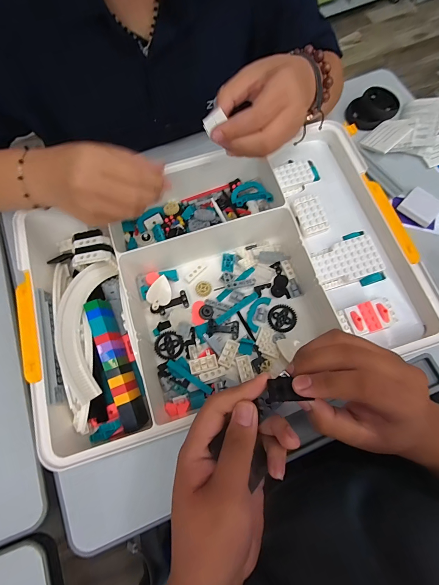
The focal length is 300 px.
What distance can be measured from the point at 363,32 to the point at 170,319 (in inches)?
67.04

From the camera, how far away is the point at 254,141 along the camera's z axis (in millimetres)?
260

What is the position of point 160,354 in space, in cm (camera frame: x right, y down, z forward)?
(-7.2, 7.7, 36.9)

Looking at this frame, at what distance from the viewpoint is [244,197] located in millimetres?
410

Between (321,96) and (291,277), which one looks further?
(291,277)

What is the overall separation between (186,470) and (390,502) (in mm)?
230

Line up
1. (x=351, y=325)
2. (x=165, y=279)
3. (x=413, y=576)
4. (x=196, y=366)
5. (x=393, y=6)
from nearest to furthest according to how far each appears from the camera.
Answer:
(x=413, y=576), (x=351, y=325), (x=196, y=366), (x=165, y=279), (x=393, y=6)

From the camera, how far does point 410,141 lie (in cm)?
45.1

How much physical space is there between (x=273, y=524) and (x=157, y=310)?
10.90 inches

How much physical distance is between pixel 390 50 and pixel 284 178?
158.5 cm

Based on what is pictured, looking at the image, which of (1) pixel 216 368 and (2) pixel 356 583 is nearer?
(2) pixel 356 583

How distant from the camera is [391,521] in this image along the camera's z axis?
0.271 metres

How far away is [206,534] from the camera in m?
0.179

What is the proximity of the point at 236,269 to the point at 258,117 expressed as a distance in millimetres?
192

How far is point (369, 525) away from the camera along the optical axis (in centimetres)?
28.1

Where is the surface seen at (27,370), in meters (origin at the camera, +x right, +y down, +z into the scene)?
(-0.202, 0.083, 0.321)

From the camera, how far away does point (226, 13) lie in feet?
1.218

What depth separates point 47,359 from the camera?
30.9 centimetres

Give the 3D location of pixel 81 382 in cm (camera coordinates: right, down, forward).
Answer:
(-13.5, 8.9, 29.7)

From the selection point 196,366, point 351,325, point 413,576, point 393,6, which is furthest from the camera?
point 393,6

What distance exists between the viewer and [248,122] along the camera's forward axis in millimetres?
252

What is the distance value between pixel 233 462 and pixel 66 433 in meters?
0.200

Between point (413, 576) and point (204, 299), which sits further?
point (204, 299)
